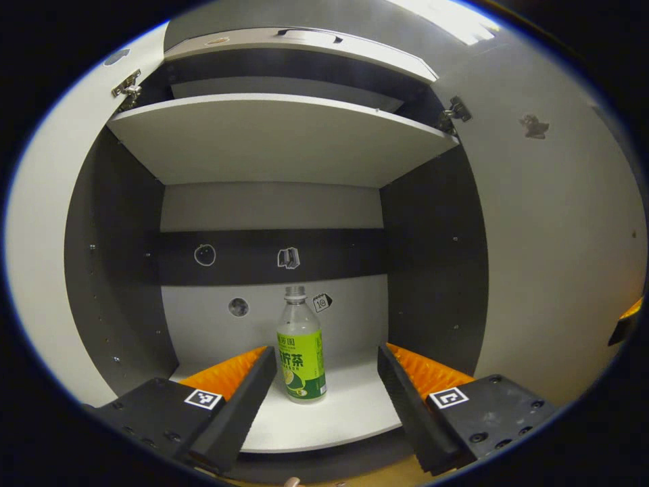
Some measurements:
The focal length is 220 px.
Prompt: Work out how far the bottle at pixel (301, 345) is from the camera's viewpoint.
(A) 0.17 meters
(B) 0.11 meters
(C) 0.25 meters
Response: C

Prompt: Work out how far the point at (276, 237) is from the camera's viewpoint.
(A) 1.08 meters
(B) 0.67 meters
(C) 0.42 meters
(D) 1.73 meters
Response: C

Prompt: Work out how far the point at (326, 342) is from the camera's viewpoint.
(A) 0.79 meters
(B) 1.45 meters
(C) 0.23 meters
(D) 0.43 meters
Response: D

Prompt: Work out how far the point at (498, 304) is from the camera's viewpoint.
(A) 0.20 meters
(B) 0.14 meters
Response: A

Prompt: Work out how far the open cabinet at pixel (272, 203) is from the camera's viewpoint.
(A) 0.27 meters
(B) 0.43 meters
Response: B

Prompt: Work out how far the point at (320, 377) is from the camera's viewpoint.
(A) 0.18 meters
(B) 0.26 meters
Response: B

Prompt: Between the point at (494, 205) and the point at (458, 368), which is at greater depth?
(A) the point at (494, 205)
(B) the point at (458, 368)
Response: B

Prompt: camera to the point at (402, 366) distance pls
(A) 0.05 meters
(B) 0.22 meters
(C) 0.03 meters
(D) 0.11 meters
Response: D

